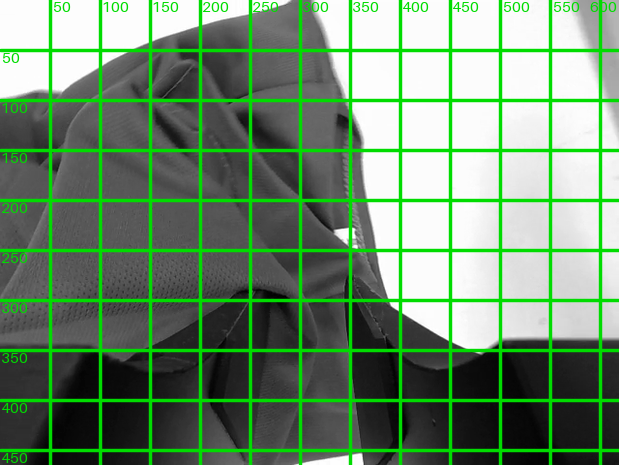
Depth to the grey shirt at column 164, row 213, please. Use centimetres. 13.5 centimetres
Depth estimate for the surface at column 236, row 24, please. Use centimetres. 19.0 centimetres
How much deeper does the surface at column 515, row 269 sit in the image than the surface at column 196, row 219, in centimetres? 8.7 centimetres
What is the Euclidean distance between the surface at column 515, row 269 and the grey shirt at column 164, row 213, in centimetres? 19.9 centimetres
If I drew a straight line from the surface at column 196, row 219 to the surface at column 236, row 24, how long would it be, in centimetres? 11.1 centimetres
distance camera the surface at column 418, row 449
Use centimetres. 6.2 centimetres
